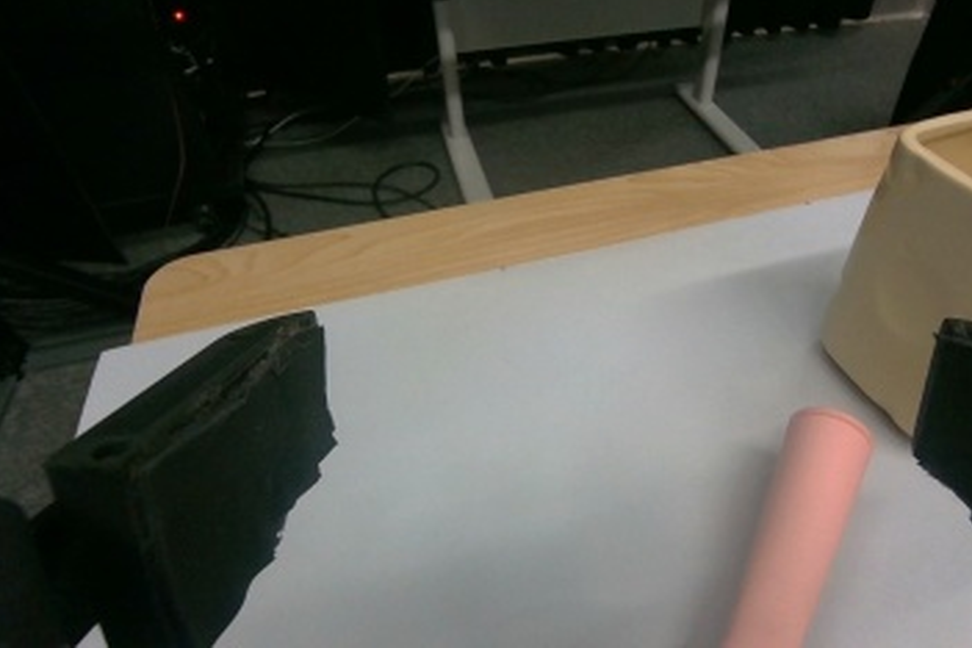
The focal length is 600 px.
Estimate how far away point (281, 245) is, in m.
0.377
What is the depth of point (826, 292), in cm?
31.8
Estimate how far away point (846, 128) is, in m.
1.773
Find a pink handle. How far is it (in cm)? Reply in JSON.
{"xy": [826, 438], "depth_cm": 20.9}
